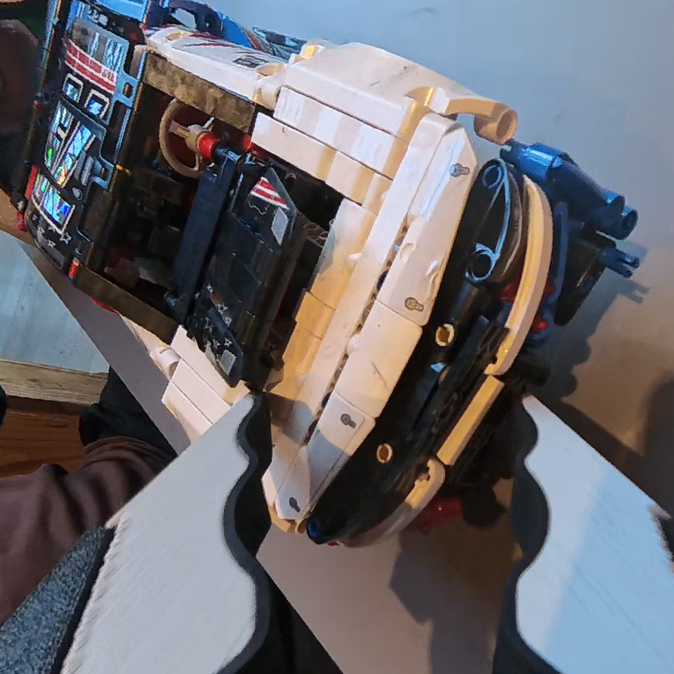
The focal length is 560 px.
What's the depth of the car seen at (337, 191) in this frame? Roughly is fine. Say it as you would aloud. -> Fifteen centimetres
Which of the point at (273, 599) and the point at (315, 462) is at the front, depth-wise? -> The point at (315, 462)
Which is farther away in this picture, the point at (623, 562) or the point at (631, 281)? -> The point at (631, 281)
Which object lies further away from the lens, the point at (580, 335) or the point at (164, 43)? -> The point at (164, 43)
Depth of the point at (474, 313) from the viewer? Roughly is fine. Say it as you would aloud. -> Twelve centimetres
What distance is there between the car seen at (337, 191) and the point at (164, 43)? Roughly is fine. Say it as you would aloud. -> Eight centimetres
